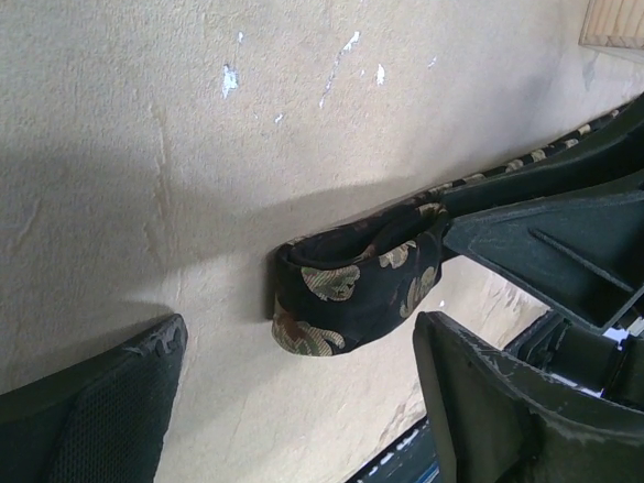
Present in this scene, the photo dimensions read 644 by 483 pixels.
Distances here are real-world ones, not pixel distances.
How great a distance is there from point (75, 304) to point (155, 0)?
0.259 feet

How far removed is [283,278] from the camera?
0.527 feet

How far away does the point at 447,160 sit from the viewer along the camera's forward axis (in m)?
0.245

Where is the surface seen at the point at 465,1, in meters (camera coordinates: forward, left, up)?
(0.209, -0.064, 0.107)

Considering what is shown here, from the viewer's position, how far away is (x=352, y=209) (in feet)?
0.651

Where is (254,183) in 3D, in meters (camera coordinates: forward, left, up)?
(0.155, 0.022, 0.019)

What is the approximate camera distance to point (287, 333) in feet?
0.537

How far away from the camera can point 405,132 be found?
0.684ft

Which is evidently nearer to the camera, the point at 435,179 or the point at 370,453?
the point at 435,179

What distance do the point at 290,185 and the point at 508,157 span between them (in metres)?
0.190

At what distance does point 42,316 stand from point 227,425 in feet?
0.297

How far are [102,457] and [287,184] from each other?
101 mm

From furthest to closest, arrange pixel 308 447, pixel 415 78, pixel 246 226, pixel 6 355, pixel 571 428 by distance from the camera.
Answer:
pixel 308 447 → pixel 415 78 → pixel 246 226 → pixel 6 355 → pixel 571 428

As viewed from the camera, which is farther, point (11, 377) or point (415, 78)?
point (415, 78)

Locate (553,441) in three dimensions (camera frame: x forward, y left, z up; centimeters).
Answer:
(6.6, -3.3, -2.8)

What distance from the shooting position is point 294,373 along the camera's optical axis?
0.207m

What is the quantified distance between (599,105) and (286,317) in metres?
0.392

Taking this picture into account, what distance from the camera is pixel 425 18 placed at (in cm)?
19.3

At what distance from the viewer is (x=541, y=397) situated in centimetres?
8.2

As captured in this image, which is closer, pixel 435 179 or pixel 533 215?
pixel 533 215

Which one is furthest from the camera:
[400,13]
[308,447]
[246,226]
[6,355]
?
[308,447]

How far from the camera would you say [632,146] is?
0.689 feet

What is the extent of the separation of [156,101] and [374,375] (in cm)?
19.4
